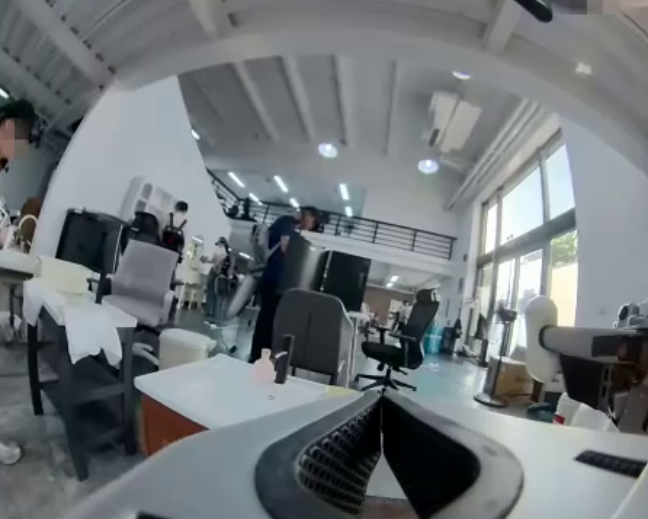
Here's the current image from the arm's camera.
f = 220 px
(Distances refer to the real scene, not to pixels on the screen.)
Question: Let me check the distance from pixel <313, 99> to pixel <329, 202>. A rough figure will do.
Answer: 327 centimeters.

Question: Which has the larger depth value, the countertop near <214, 390> or pixel <329, 202>?
Answer: Pixel <329, 202>.

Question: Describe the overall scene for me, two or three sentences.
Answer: It's a bright, high-ceilinged indoor workspace with white walls, exposed beams and tall windows on the right. Several chairs, white tables and assorted equipment are spread around, and a few people are around on the left and in the middle. A railed upper level runs across the back.

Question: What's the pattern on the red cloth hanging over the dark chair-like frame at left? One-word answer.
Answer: White

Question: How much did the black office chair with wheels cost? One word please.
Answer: Unknown

Question: distance between the countertop near <214, 390> and pixel <430, 322>? A rough figure will do.
Answer: 179 centimeters.

